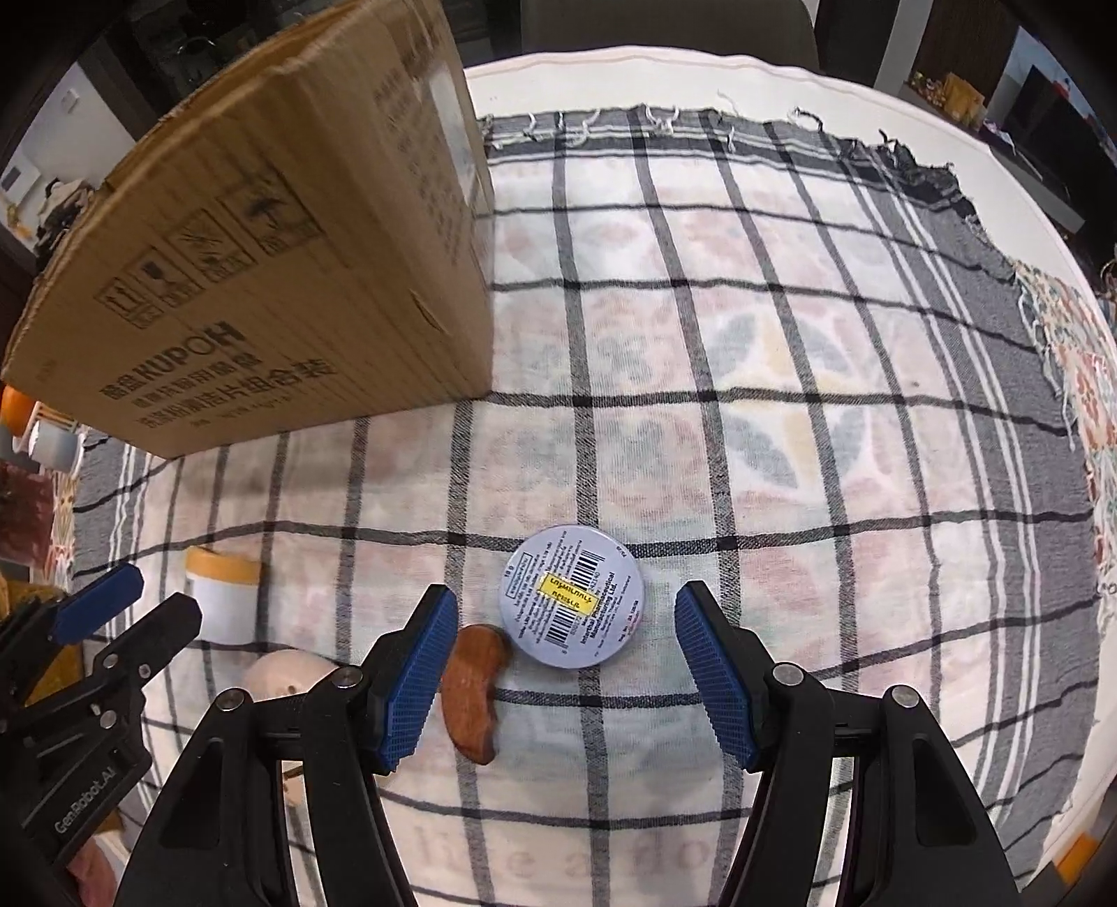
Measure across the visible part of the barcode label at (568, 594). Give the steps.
True span ≈ 2.1 cm
Opposite edges: (540, 580), (595, 608)
Span in the image = sqrt((595 - 540)^2 + (608 - 580)^2) = 62 px
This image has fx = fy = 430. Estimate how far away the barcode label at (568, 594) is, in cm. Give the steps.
Depth = focal length * true span / span in the image = 430 * 2.1 / 62 = 14.6 cm
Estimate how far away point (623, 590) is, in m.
0.138
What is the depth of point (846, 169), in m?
0.206
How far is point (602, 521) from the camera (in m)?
0.162
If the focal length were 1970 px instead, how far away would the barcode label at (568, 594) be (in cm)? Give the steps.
Depth = focal length * true span / span in the image = 1970 * 2.1 / 62 = 66.7 cm
